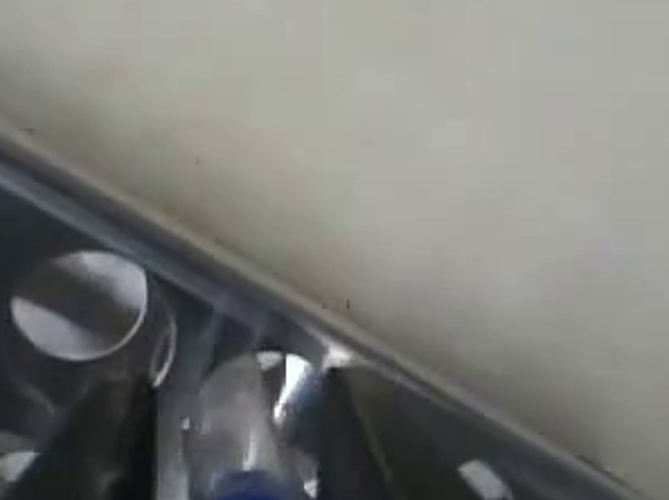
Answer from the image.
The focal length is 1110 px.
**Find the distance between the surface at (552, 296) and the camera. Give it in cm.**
Around 24.2 cm.

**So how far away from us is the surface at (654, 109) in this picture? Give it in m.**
Around 0.243 m.

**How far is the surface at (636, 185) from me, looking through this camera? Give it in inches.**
Around 9.6 in.

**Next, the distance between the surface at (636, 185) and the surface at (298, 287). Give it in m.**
Around 0.076 m.

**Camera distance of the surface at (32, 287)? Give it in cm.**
Around 13.7 cm.

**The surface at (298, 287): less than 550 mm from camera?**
Yes.

